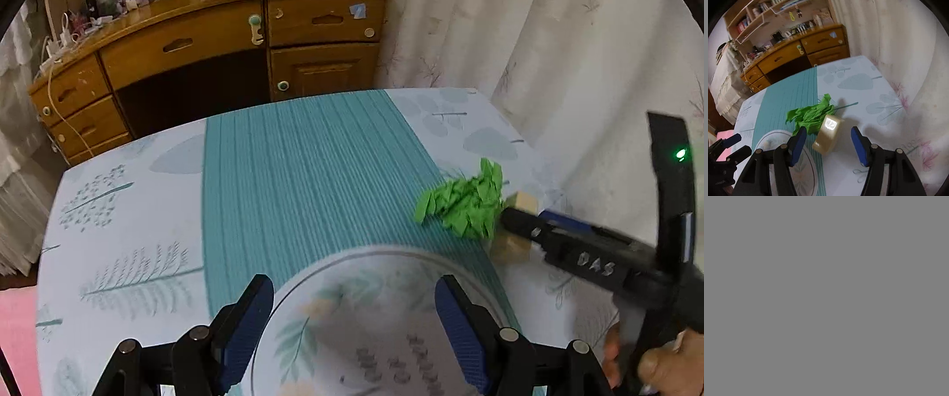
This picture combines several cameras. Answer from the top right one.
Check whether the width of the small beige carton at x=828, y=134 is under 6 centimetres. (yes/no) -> yes
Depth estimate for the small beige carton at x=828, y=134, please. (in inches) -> Maybe 4.8 inches.
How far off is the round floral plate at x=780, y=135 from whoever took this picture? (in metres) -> Roughly 0.181 metres from the viewpoint.
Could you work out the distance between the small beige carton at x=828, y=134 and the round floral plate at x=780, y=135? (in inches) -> Straight line: 5.1 inches.
